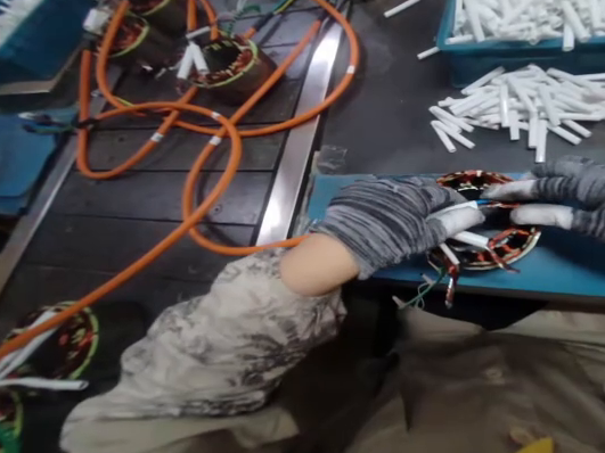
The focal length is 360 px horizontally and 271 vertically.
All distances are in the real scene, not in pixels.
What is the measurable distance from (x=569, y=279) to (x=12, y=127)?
1.08 metres

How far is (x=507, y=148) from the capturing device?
35.2 centimetres

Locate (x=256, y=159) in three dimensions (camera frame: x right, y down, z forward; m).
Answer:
(-0.066, -0.131, 0.549)

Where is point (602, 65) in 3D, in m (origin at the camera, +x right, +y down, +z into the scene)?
(0.303, -0.219, 0.277)

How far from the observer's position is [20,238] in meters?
0.76

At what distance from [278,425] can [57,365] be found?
0.31 m

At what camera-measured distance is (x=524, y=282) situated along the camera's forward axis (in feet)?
1.04

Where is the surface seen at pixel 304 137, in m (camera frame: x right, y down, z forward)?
(0.002, -0.167, 0.508)

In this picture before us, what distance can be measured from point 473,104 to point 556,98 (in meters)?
0.09

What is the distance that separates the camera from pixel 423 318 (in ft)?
1.67

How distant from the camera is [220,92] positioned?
609mm

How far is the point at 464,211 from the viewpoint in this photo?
0.850ft

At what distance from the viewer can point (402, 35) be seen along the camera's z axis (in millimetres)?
479

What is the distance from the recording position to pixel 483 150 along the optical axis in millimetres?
368

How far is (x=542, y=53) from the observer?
28.0 centimetres

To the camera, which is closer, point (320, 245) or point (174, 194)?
point (320, 245)

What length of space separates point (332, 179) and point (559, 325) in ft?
1.20

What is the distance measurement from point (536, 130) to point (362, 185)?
0.23 metres

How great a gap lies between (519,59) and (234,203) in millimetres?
437
